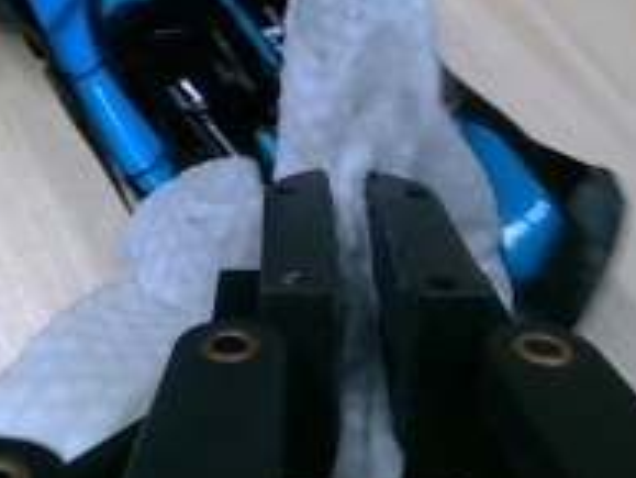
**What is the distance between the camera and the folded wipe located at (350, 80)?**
Approximately 3.5 in

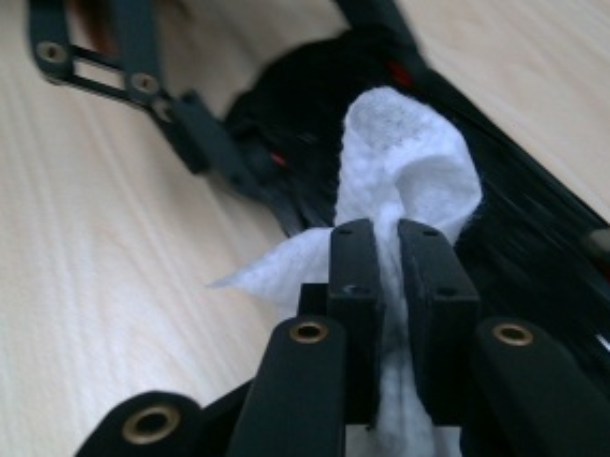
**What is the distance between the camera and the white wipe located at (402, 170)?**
Approximately 3.5 in

